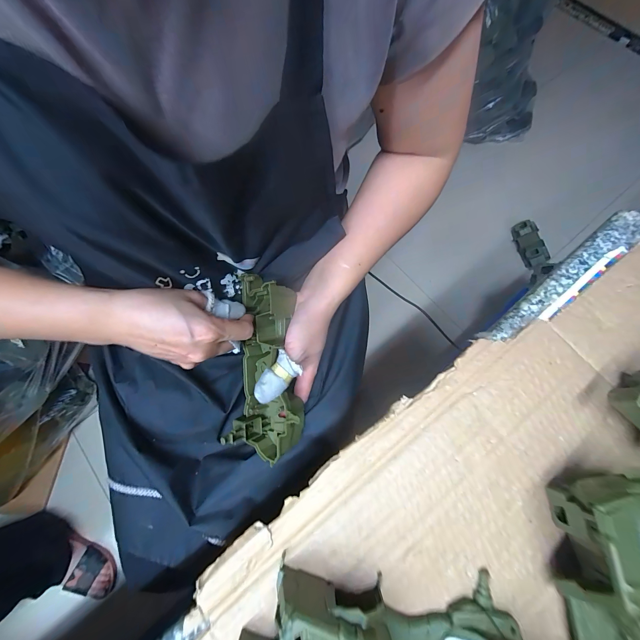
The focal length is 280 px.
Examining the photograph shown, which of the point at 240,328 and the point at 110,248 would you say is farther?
the point at 240,328

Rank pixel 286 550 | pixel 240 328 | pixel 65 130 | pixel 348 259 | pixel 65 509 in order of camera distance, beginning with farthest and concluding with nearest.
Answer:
1. pixel 65 509
2. pixel 348 259
3. pixel 240 328
4. pixel 286 550
5. pixel 65 130

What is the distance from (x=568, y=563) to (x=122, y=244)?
1.200 ft

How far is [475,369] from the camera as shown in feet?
0.71

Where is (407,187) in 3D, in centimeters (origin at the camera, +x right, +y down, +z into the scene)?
(8.9, -13.4, 27.9)

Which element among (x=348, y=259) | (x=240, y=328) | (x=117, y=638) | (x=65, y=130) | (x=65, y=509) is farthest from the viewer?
(x=65, y=509)

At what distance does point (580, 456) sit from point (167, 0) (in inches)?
14.06

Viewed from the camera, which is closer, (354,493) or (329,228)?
(354,493)

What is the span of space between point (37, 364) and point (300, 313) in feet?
2.42

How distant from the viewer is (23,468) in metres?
0.75

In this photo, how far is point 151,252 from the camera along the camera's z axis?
0.21m

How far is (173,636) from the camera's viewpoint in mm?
173

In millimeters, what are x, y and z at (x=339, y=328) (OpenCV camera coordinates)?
(24, 11, 334)

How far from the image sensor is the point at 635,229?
262mm

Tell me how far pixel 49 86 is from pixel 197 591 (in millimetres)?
284

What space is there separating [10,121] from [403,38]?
21.6 centimetres

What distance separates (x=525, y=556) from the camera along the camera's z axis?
0.18m

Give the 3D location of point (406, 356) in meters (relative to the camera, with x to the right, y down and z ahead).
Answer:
(0.309, 0.130, 0.983)

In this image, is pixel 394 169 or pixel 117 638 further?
pixel 117 638

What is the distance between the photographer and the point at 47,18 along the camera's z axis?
11.2 cm

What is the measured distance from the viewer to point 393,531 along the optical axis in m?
0.18

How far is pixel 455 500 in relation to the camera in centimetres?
19.0

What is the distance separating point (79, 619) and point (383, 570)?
3.466 feet
